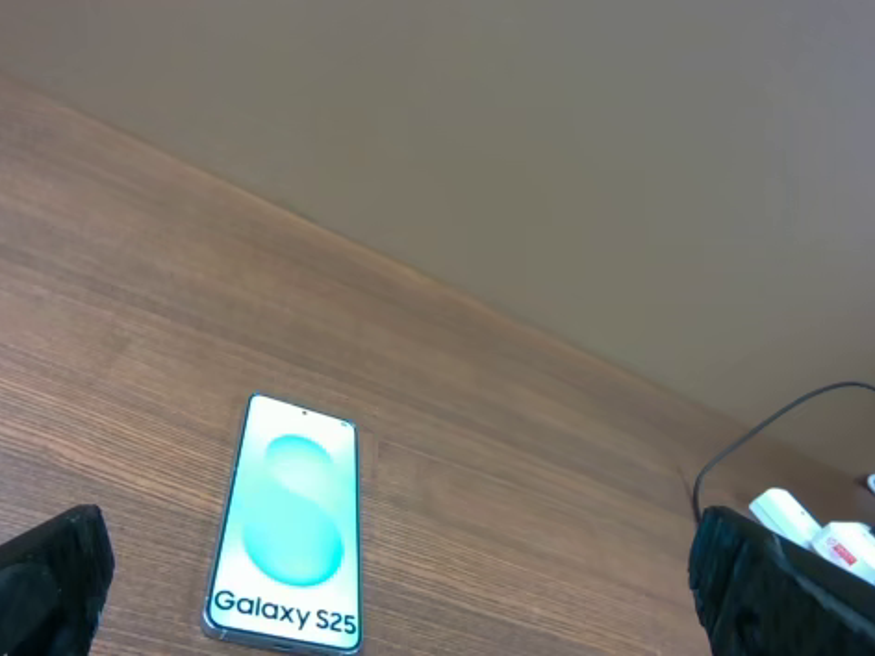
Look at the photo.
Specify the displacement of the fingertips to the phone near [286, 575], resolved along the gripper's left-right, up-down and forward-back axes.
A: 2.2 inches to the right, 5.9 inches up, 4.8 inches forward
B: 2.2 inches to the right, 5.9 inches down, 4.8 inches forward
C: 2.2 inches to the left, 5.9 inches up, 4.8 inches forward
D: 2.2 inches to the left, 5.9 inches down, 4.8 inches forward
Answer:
D
